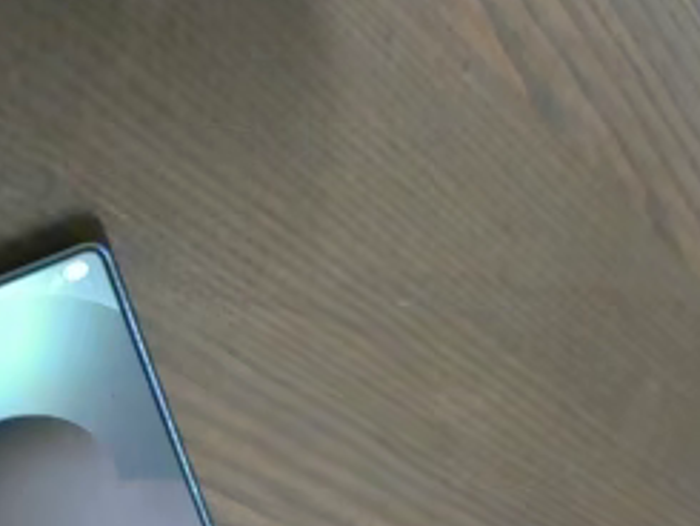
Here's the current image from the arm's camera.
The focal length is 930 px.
Is the distance from the camera to point column 218, row 418 greater than the distance to point column 58, row 281? (yes/no)
Answer:
Yes.
I want to know how far point column 284, row 15 is from the camera. Reply in plain English.
Answer:
The camera is 24.9 centimetres from point column 284, row 15.
camera to point column 444, row 335 distance pls
Reply in plain English.
Answer:
Around 29.5 centimetres.
